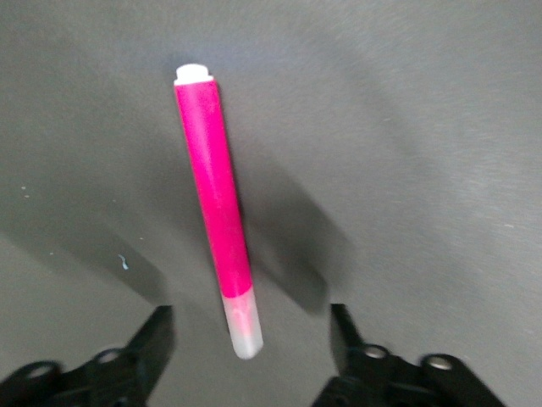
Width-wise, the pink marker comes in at 1.5 cm.
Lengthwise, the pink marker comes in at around 13.7 cm.
